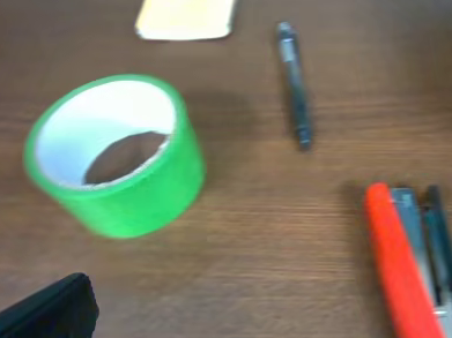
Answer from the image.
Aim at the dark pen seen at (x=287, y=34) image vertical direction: Up.
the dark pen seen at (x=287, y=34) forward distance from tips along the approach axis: 10.4 inches.
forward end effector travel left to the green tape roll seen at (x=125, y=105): 6.5 inches.
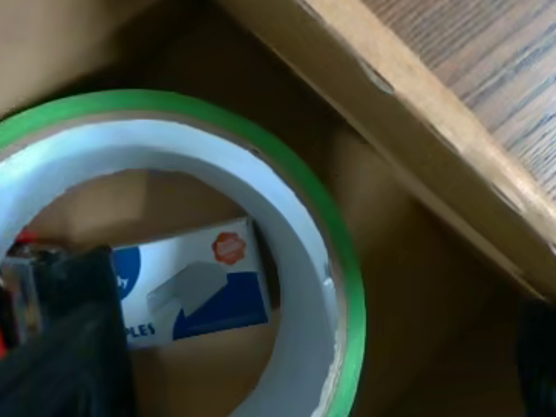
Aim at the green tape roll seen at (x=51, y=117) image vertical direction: Up.
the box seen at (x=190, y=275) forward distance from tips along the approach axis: 1.2 inches.
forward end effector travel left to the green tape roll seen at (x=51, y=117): 0.7 inches.
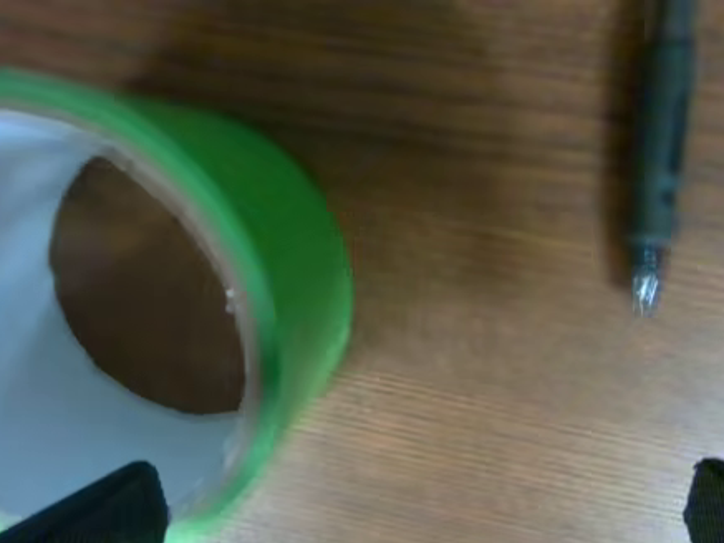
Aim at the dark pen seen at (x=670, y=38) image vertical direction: Up.
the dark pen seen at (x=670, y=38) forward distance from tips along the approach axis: 2.3 inches.
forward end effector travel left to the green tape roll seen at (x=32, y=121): 0.8 inches.
